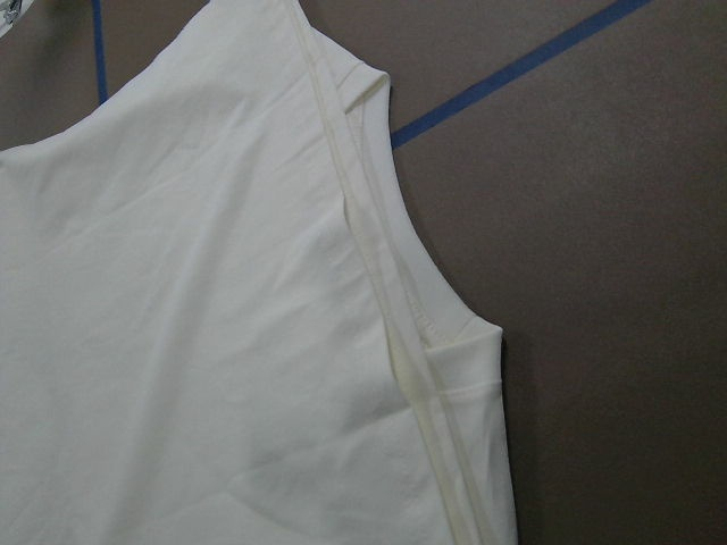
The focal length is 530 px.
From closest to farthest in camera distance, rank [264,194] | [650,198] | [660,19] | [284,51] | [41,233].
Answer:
[650,198], [660,19], [264,194], [284,51], [41,233]

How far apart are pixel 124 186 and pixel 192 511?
9.47 inches

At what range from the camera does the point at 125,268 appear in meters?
0.363

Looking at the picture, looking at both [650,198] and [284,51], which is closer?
[650,198]

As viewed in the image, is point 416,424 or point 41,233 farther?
point 41,233

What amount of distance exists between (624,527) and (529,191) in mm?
145

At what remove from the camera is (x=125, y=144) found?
0.409m

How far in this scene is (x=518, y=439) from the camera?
220mm

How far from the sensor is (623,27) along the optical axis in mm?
253

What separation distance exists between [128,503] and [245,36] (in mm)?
318

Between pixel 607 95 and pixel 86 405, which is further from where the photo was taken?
pixel 86 405

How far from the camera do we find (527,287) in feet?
0.777

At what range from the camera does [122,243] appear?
37.3 centimetres

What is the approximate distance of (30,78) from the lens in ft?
1.705

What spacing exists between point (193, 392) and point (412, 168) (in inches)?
6.93

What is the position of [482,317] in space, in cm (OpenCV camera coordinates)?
(5.4, 2.1, 24.2)

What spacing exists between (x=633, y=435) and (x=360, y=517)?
12.0 centimetres

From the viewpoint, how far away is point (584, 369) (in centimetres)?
21.6

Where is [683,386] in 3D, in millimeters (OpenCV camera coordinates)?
(121, 44, 199)

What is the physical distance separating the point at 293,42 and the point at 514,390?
0.270 meters

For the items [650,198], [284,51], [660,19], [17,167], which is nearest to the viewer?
[650,198]

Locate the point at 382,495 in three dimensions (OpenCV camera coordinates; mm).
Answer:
(8, 100, 233)

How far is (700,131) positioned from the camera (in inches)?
8.81
